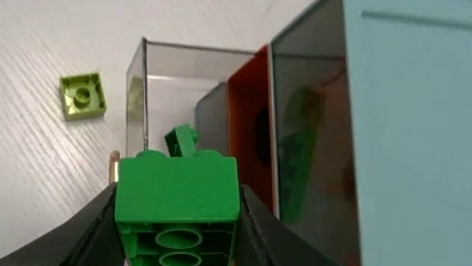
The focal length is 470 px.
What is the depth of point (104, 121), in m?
0.399
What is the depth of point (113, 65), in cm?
40.9
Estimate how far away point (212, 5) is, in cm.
44.7
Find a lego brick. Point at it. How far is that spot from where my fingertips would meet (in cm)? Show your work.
Where the fingertips would meet: pixel (181, 195), depth ≈ 14.9 cm
Lego brick: pixel (83, 95), depth ≈ 38.8 cm
Forward = object depth - fingertip depth = 38.8 - 14.9 = 23.9 cm
Right of the fingertips ≈ -9.2 cm
Down from the fingertips ≈ -5.7 cm
Distance = √(forward² + right² + down²) = √(23.9² + (-9.2)² + (-5.7)²) = 26.2 cm
